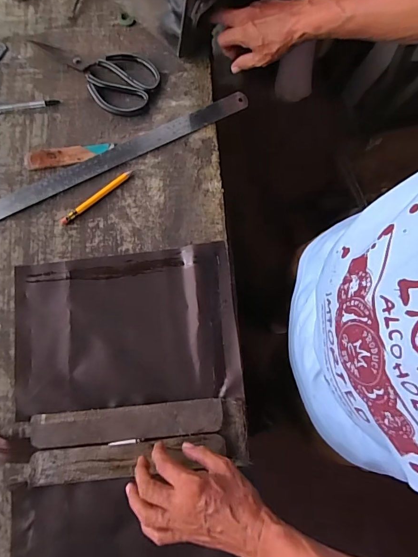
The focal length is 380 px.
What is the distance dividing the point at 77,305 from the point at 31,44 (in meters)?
0.429

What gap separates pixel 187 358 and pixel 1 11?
639 millimetres

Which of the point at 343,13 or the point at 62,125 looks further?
the point at 62,125

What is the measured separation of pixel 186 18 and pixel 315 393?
0.546m

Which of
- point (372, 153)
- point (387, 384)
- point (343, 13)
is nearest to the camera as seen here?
point (387, 384)

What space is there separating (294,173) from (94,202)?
984 millimetres

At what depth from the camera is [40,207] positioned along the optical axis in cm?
52.6

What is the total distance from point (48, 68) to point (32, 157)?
155 mm

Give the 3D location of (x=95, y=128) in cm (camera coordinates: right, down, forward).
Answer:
(-17.3, -23.0, 55.5)

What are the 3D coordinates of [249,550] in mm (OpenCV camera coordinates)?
(36, 253, 368)

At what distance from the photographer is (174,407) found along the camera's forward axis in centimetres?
49.0

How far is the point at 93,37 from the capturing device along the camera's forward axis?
583mm

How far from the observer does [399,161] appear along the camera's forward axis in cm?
78.9

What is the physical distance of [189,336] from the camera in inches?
20.00

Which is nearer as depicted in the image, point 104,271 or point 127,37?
point 104,271

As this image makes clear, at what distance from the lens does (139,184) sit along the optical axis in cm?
54.4

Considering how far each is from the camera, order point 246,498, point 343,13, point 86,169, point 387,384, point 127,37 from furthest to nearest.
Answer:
point 127,37 → point 86,169 → point 343,13 → point 246,498 → point 387,384

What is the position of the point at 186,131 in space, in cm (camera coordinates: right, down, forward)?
(-3.5, -22.5, 56.4)

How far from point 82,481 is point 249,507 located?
21.2 centimetres

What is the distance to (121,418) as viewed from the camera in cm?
48.1

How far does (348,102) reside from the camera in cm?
162.7

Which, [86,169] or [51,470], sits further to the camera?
[86,169]

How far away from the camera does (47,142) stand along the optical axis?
21.54 inches
